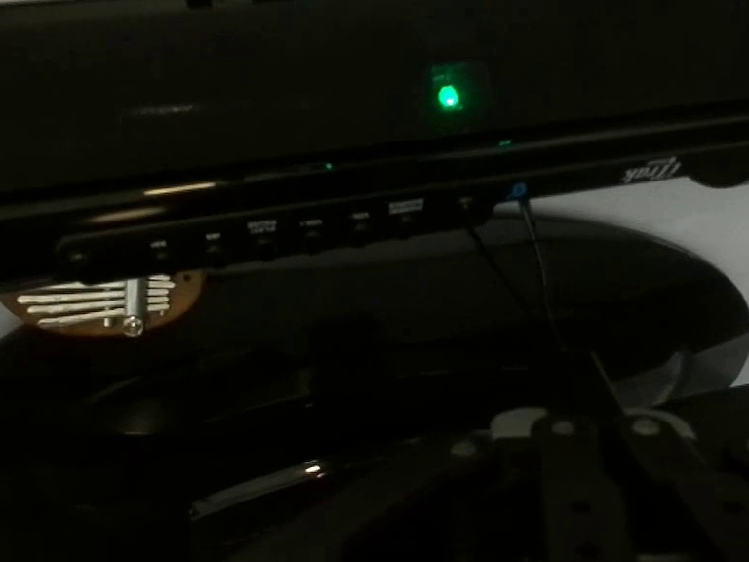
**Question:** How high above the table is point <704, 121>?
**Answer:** Around 3.1 inches.

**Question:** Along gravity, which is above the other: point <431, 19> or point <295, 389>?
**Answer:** Point <431, 19>.

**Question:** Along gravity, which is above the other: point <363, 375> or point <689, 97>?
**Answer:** Point <689, 97>.

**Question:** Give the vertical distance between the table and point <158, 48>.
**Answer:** Around 1.6 inches.

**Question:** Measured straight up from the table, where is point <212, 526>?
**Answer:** Around 1.8 inches.

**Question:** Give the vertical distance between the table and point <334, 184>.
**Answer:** Around 3.1 inches.

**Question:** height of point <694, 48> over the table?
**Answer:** Around 2.4 inches.

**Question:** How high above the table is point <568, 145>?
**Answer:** Around 3.1 inches.

